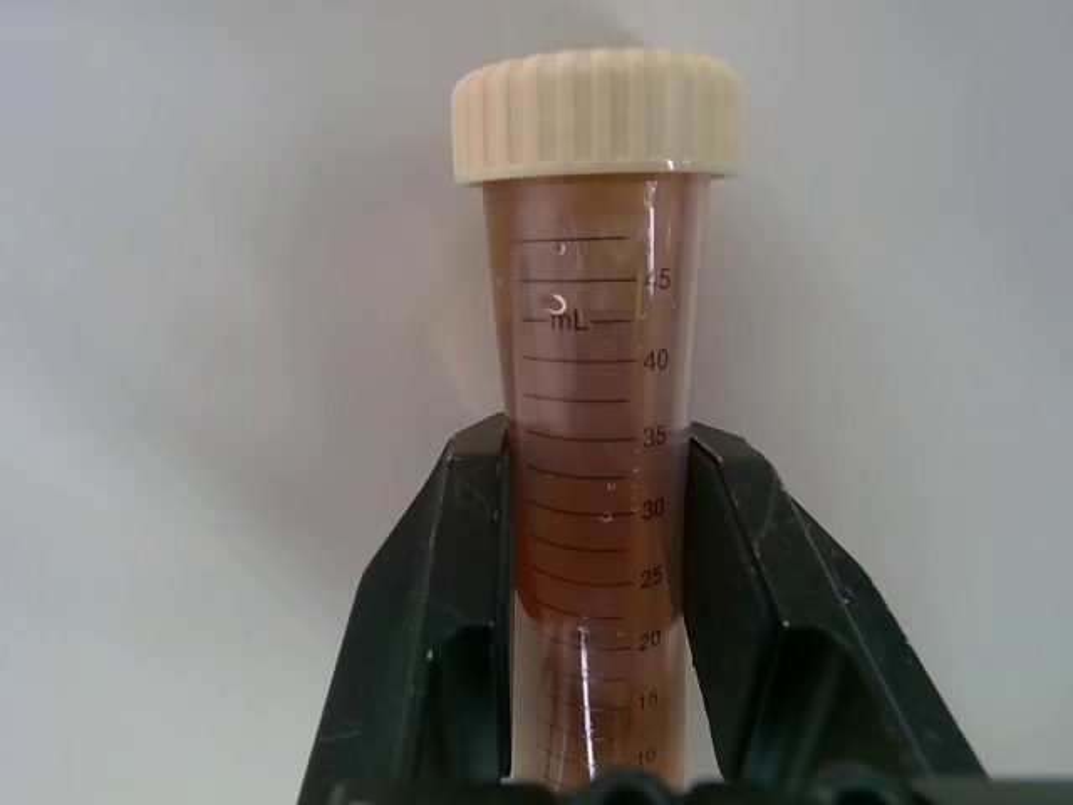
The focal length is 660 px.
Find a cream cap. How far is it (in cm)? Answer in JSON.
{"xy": [631, 109], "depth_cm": 6.6}
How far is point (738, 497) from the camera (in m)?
0.07
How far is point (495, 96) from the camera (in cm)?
6.9
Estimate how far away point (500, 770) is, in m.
0.07
